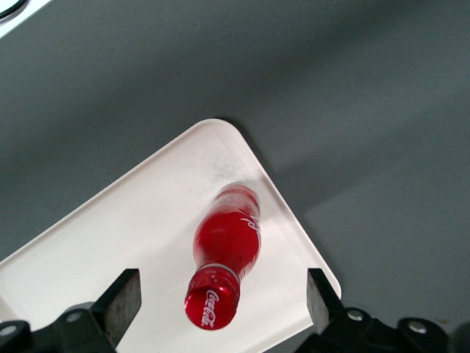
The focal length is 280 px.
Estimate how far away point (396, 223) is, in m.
0.32
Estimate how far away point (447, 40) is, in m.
0.28
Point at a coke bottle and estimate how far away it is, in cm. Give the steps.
Location: (228, 240)
Endpoints: (193, 252), (254, 262)
Apparent size = sqrt((254 - 193)**2 + (262 - 252)**2) = 62 px
True size ~ 4.4 cm
Depth = focal length * true size / apparent size = 280 * 4.4 / 62 = 19.9 cm
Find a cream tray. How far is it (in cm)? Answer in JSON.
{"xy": [110, 243], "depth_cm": 32.6}
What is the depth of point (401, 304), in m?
0.33
